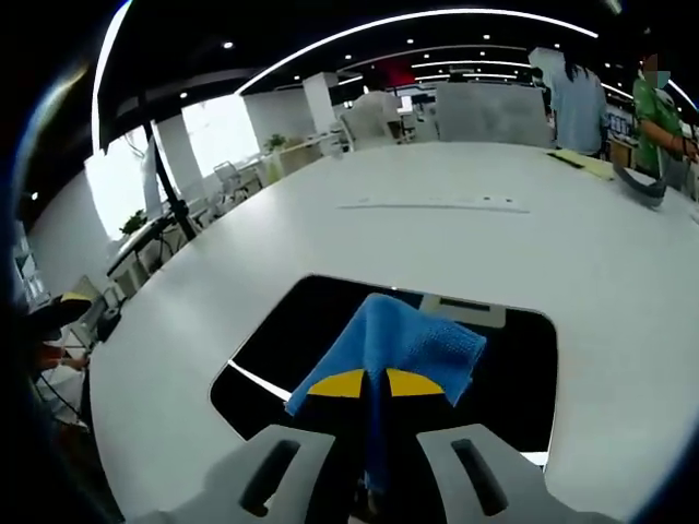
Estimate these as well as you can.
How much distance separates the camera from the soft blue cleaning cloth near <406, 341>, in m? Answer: About 0.117 m
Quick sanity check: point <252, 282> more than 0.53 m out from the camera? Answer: No
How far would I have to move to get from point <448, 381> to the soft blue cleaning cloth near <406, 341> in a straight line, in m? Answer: About 0.032 m
